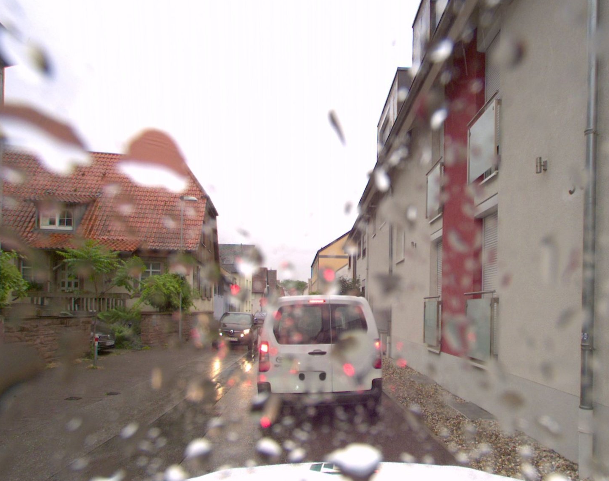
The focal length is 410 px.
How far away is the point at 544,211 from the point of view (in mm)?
4690

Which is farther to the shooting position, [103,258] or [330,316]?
[103,258]

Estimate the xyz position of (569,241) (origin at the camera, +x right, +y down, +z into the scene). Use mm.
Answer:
(2804, 10, 4146)

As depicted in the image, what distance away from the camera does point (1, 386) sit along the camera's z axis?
788cm

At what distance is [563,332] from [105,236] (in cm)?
1992

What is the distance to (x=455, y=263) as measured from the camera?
755 cm

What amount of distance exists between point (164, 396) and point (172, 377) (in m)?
2.02

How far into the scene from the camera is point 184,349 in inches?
626

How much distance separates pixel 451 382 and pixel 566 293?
3887mm

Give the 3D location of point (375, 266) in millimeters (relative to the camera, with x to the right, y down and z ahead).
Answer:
(3155, 1116, 17565)

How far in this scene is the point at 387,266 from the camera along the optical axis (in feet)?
48.7

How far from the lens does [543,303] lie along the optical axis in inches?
178

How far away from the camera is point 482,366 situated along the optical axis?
5.82 metres

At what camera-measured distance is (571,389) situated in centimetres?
382

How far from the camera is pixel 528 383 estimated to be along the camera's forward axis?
464 centimetres

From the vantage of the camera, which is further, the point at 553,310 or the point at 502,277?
the point at 502,277

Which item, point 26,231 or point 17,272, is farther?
point 26,231

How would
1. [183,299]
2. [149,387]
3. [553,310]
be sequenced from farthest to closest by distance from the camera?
[183,299], [149,387], [553,310]

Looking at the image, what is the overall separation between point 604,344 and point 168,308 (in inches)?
691

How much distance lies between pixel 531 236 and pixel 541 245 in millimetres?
251

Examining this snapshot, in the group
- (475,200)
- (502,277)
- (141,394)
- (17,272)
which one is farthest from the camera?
(17,272)

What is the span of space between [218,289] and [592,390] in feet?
104

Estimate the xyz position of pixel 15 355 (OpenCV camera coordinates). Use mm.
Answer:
(-6648, 2695, 9834)
